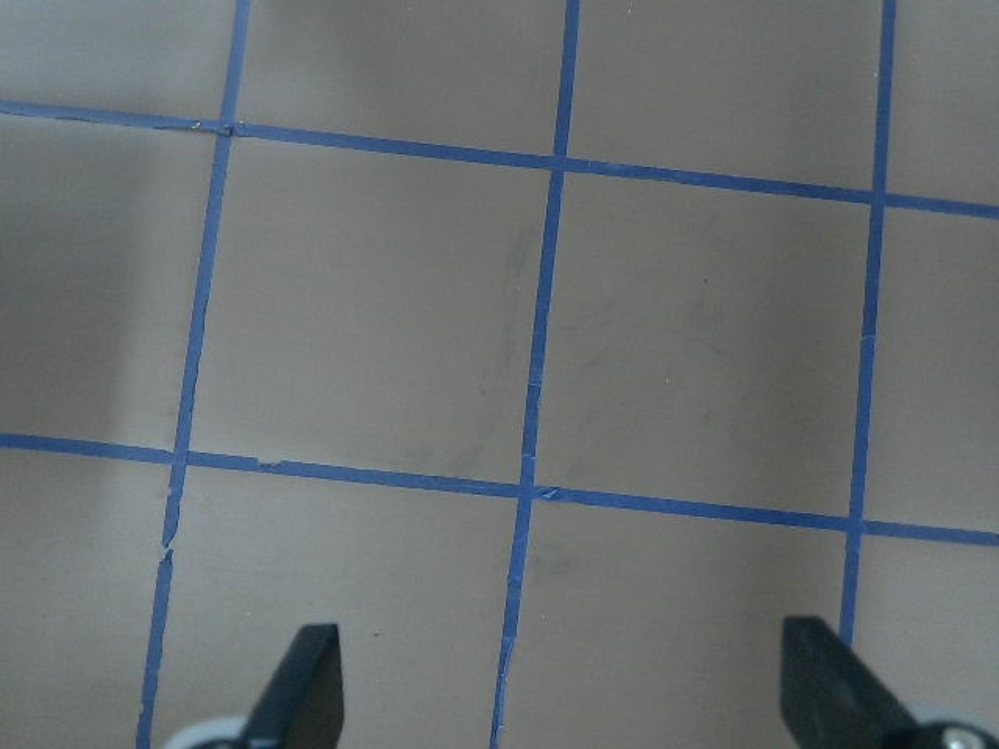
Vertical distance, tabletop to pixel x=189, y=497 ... 0 cm.
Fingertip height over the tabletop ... 35 cm.
